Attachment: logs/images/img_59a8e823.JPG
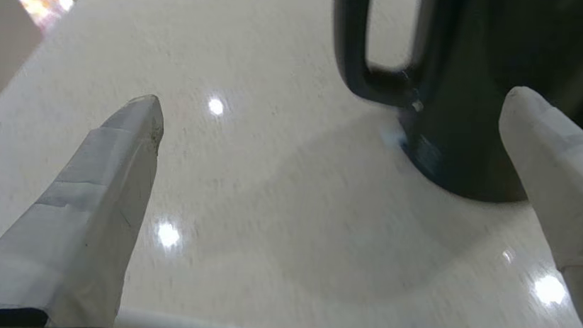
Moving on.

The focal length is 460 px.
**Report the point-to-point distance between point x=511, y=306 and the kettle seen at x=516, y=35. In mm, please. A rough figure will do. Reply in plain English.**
Point x=511, y=306 and the kettle seen at x=516, y=35 sit about 182 millimetres from each other.

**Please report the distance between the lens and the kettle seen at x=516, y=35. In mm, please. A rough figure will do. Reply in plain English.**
The kettle seen at x=516, y=35 appears at a camera distance of 239 millimetres.

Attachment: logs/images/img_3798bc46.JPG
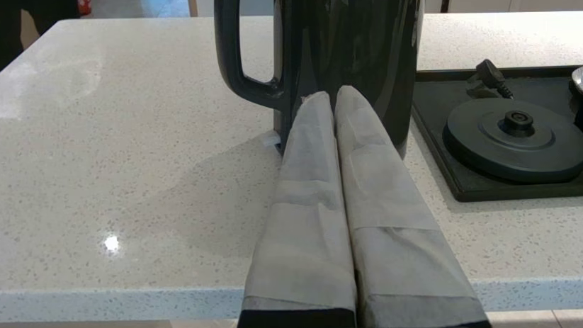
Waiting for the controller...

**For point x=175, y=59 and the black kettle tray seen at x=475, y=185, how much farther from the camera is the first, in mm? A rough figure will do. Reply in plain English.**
Point x=175, y=59 is more remote from the camera than the black kettle tray seen at x=475, y=185 by 248 millimetres.

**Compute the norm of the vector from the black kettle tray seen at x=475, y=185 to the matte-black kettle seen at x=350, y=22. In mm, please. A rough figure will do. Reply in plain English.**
The matte-black kettle seen at x=350, y=22 lies at a distance from the black kettle tray seen at x=475, y=185 of about 209 millimetres.

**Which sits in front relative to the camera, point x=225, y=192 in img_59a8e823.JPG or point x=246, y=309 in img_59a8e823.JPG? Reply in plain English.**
Of point x=225, y=192 in img_59a8e823.JPG and point x=246, y=309 in img_59a8e823.JPG, the one in front from the camera's view is point x=246, y=309 in img_59a8e823.JPG.

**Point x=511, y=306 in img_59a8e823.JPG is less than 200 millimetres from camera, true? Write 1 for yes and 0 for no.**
0

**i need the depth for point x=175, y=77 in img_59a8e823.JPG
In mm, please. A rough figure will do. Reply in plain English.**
The estimated depth of point x=175, y=77 in img_59a8e823.JPG from the camera is 483 millimetres.

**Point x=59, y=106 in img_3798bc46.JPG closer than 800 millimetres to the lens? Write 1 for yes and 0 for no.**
1

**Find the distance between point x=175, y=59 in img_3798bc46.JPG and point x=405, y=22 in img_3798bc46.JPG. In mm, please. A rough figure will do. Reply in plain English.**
The straight-line distance between point x=175, y=59 in img_3798bc46.JPG and point x=405, y=22 in img_3798bc46.JPG is 430 millimetres.

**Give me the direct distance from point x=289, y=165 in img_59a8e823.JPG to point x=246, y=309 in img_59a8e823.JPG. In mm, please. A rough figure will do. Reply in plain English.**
The segment joining point x=289, y=165 in img_59a8e823.JPG and point x=246, y=309 in img_59a8e823.JPG has a length of 125 millimetres.

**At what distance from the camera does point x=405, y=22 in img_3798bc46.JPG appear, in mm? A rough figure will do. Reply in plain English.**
Seen from the camera, point x=405, y=22 in img_3798bc46.JPG lies at a depth of 371 millimetres.

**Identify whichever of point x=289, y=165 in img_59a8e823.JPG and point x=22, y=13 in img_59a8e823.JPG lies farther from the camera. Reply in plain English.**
Of the two, point x=289, y=165 in img_59a8e823.JPG and point x=22, y=13 in img_59a8e823.JPG, the farther is point x=22, y=13 in img_59a8e823.JPG.

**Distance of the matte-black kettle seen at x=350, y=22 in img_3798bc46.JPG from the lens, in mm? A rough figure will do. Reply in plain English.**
The z-distance from the camera to the matte-black kettle seen at x=350, y=22 in img_3798bc46.JPG is 363 millimetres.

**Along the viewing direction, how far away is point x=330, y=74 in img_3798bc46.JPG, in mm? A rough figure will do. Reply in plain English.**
The range from the camera to point x=330, y=74 in img_3798bc46.JPG is 397 millimetres.

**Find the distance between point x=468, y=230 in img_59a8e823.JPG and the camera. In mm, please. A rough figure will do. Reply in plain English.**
The camera depth at point x=468, y=230 in img_59a8e823.JPG is 350 millimetres.

